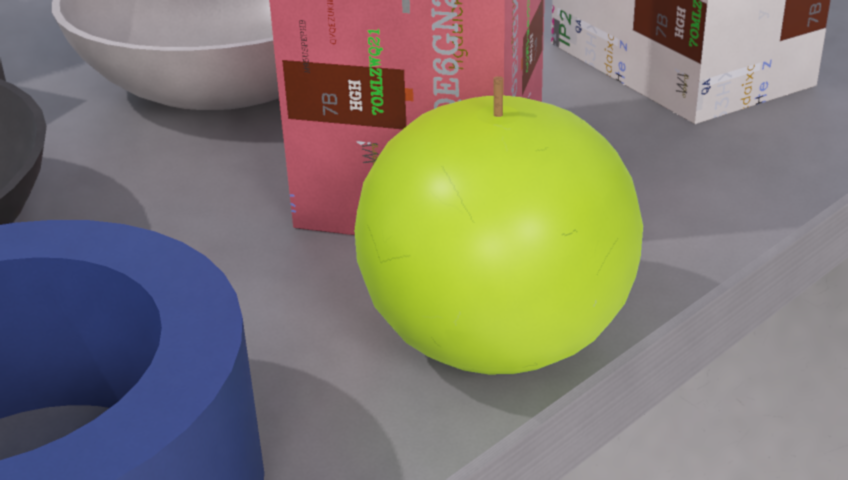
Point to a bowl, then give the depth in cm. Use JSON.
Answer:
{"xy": [177, 67], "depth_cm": 42.1}

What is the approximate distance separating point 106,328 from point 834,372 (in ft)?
3.844

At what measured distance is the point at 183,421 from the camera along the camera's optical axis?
0.233 m

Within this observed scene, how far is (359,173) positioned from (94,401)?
0.110m

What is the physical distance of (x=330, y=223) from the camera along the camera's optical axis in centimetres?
38.2

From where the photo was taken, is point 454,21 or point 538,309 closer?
point 538,309

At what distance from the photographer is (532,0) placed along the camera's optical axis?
37.2 centimetres

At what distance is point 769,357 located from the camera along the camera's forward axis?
4.420 ft

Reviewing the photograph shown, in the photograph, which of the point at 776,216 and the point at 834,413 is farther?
the point at 834,413

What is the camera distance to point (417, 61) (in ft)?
1.123

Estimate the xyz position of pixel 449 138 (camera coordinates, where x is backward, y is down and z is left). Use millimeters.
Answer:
(-289, -25, -6)

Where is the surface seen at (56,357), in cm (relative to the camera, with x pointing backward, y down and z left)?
(-30.4, 3.1, 9.7)

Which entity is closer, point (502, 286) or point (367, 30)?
point (502, 286)

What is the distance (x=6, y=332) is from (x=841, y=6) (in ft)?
1.357

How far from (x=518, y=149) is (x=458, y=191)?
19 mm

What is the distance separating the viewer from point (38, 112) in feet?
1.236

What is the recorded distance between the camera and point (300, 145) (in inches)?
14.52

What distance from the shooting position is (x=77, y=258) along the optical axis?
0.287m
